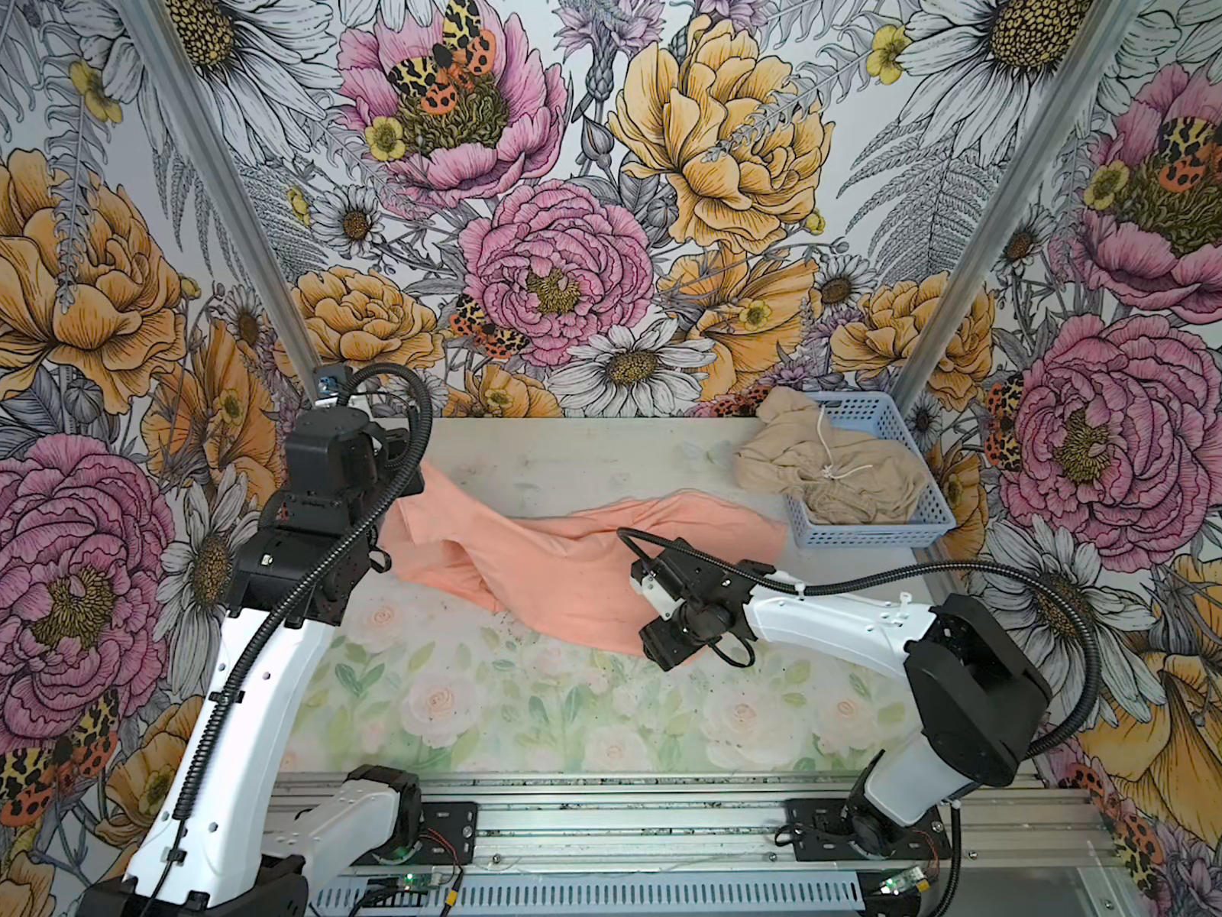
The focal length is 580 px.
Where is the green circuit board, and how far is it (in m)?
(405, 882), 0.720 m
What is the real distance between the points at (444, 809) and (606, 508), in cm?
54.4
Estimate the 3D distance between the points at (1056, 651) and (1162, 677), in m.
0.151
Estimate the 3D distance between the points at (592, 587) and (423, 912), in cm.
48.8
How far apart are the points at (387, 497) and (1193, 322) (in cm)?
87.2
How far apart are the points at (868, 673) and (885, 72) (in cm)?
85.9
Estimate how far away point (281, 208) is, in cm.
92.2
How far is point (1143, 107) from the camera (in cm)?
70.4
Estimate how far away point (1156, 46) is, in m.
0.687
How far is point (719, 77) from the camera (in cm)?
80.0
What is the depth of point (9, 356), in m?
0.564
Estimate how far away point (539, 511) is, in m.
1.093
